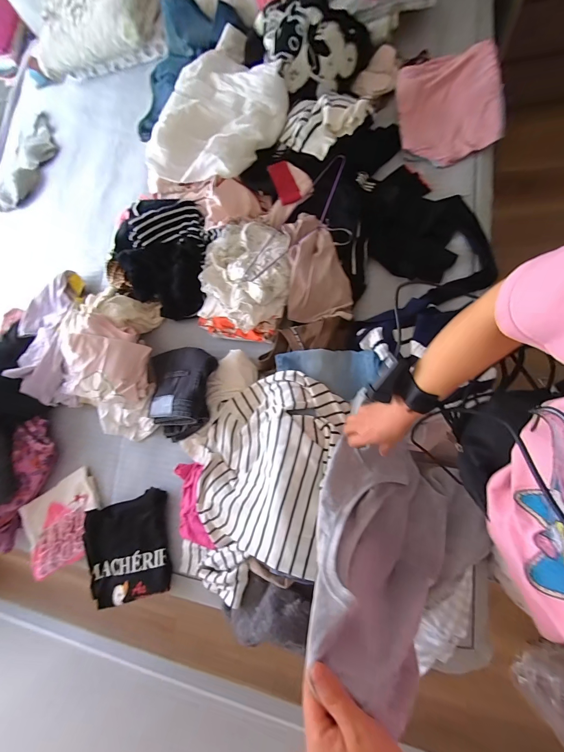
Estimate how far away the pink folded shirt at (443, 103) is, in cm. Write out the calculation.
Endpoints: (449, 55), (449, 166)
Real size ≈ 27.3 cm
Apparent size = 166 - 55 = 111 px
Focal length ≈ 310 px
Depth = focal length · real size / apparent size = 310 · 27.3 / 111 = 76.2 cm
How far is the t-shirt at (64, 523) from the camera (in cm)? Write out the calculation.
Endpoints: (84, 467), (37, 580)
Real size ≈ 32.4 cm
Apparent size = √((84 - 37)² + (580 - 467)²) = 122 px
Depth = focal length · real size / apparent size = 310 · 32.4 / 122 = 82.3 cm
